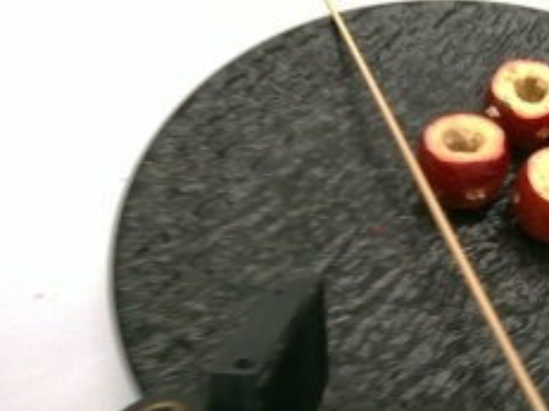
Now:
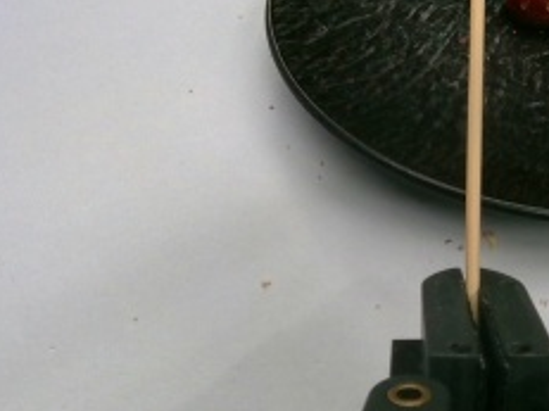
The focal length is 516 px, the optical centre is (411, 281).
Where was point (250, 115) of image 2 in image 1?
[104, 334]
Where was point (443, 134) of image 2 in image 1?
hidden
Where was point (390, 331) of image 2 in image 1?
out of view
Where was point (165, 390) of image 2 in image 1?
out of view
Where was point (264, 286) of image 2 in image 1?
out of view
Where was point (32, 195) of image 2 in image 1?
out of view
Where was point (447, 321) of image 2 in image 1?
on the gripper
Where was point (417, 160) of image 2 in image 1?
out of view
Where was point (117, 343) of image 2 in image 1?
out of view
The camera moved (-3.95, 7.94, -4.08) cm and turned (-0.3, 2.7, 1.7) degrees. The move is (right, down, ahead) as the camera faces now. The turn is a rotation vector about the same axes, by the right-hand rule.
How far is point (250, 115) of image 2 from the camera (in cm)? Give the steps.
Same point in image 1: (104, 334)
Lens distortion: small
Without the rotation = (104, 334) rotated by (0.3, -2.7, -1.7) degrees = (72, 343)
Parallax in y = 343 − 115 = 228 px
Pixels from centre = 343 − 281 = 62 px
Depth = (focal length × move down − pixels from centre × move ahead) ÷ parallax = (516 × 7.94 − 62 × (-4.08)) ÷ 228 = (4097.04 − (-252.96)) ÷ 228 = 4350 ÷ 228 = 19.1 cm
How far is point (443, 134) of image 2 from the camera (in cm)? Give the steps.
Same point in image 1: hidden, so can't triangulate
Estimated depth ≈ 17.1 cm
